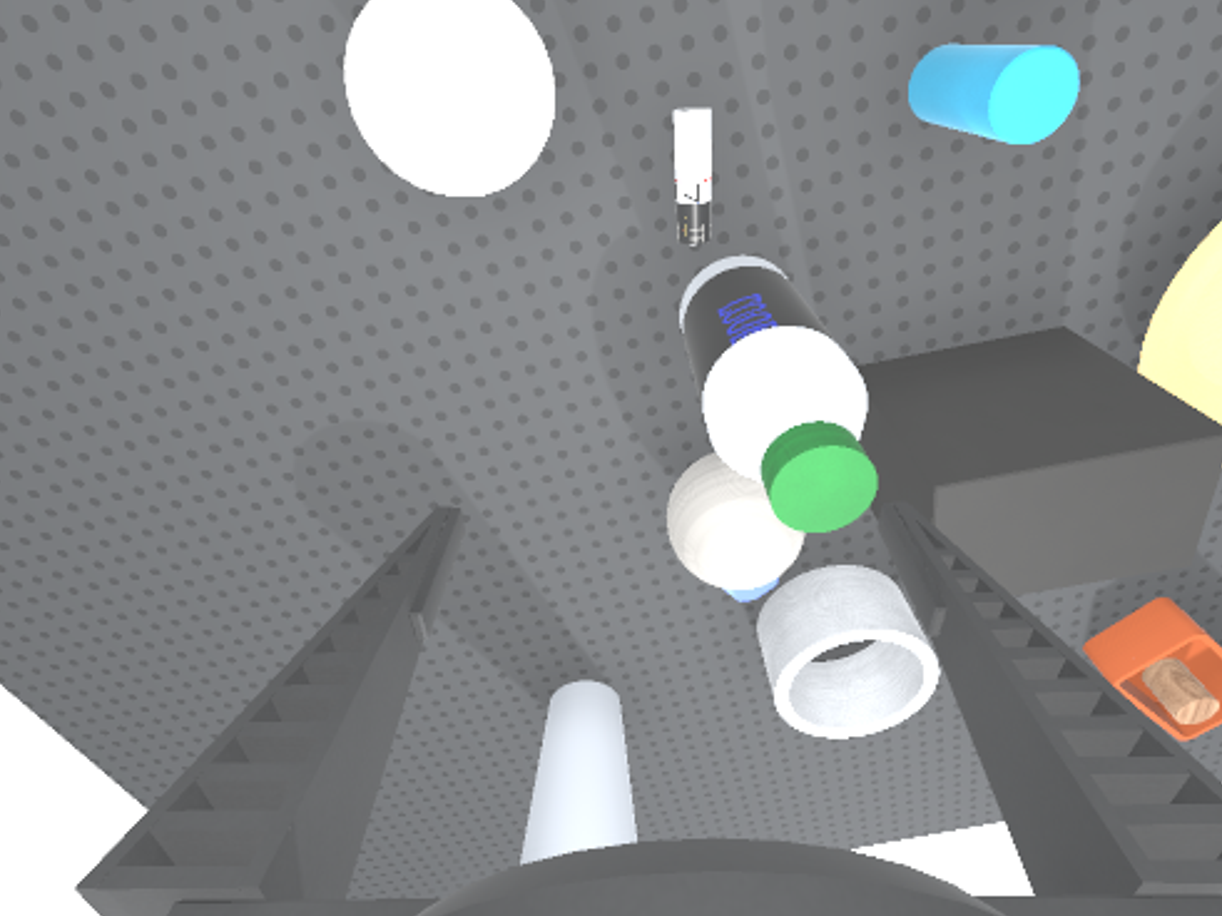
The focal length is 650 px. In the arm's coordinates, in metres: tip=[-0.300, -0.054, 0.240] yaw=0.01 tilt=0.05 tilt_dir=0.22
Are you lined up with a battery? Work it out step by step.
Battery: pixel (693, 172)
Going straight down, the gripper lands at: (638, 283)
Gap right in the image ≈ 0.021 m
Gap up in the image ≈ 0.049 m
Image right, in the arm's axes = (cos(yaw), sin(yaw)) = (cos(0.01), sin(0.01)) = (1.000, 0.010)
Image up, in the arm's axes = (-sin(yaw), cos(yaw)) = (-0.010, 1.000)
Move = gap right × image right + gap up × image up = 0.021 × (1.000, 0.010) + 0.049 × (-0.010, 1.000) = (0.021, 0.049) m
Target = tip + move = (-0.300, -0.054) + (0.021, 0.049) = (-0.279, -0.005) m
Distance to move = √(0.021² + 0.049²) = 0.053 m
Lined up (within 0.02 m)? 0.053 ≥ 0.02, so no
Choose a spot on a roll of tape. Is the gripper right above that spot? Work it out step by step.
Roll of tape: pixel (857, 678)
Going straight down, the gripper lands at: (638, 283)
Gap right in the image ≈ 0.132 m
Gap up in the image ≈ -0.253 m
Image right, in the arm's axes = (cos(yaw), sin(yaw)) = (cos(0.01), sin(0.01)) = (1.000, 0.010)
Image up, in the arm's axes = (-sin(yaw), cos(yaw)) = (-0.010, 1.000)
Move = gap right × image right + gap up × image up = 0.132 × (1.000, 0.010) + (-0.253) × (-0.010, 1.000) = (0.135, -0.252) m
Target = tip + move = (-0.300, -0.054) + (0.135, -0.252) = (-0.165, -0.306) m
Distance to move = √(0.135² + (-0.252)²) = 0.286 m
Lined up (within 0.02 m)? 0.286 ≥ 0.02, so no
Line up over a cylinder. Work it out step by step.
Cylinder: pixel (996, 90)
Going straight down, the gripper lands at: (638, 283)
Gap right in the image ≈ 0.108 m
Gap up in the image ≈ 0.079 m
Image right, in the arm's axes = (cos(yaw), sin(yaw)) = (cos(0.01), sin(0.01)) = (1.000, 0.010)
Image up, in the arm's axes = (-sin(yaw), cos(yaw)) = (-0.010, 1.000)
Move = gap right × image right + gap up × image up = 0.108 × (1.000, 0.010) + 0.079 × (-0.010, 1.000) = (0.107, 0.080) m
Target = tip + move = (-0.300, -0.054) + (0.107, 0.080) = (-0.193, 0.026) m
Distance to move = √(0.107² + 0.080²) = 0.134 m
Lined up before the move (within 0.02 m)? 0.134 ≥ 0.02, so no
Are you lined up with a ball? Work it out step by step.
Ball: pixel (727, 528)
Going straight down, the gripper lands at: (638, 283)
Gap right in the image ≈ 0.035 m
Gap up in the image ≈ -0.091 m
Image right, in the arm's axes = (cos(yaw), sin(yaw)) = (cos(0.01), sin(0.01)) = (1.000, 0.010)
Image up, in the arm's axes = (-sin(yaw), cos(yaw)) = (-0.010, 1.000)
Move = gap right × image right + gap up × image up = 0.035 × (1.000, 0.010) + (-0.091) × (-0.010, 1.000) = (0.036, -0.091) m
Target = tip + move = (-0.300, -0.054) + (0.036, -0.091) = (-0.264, -0.145) m
Distance to move = √(0.036² + (-0.091)²) = 0.098 m
Lined up (within 0.02 m)? 0.098 ≥ 0.02, so no
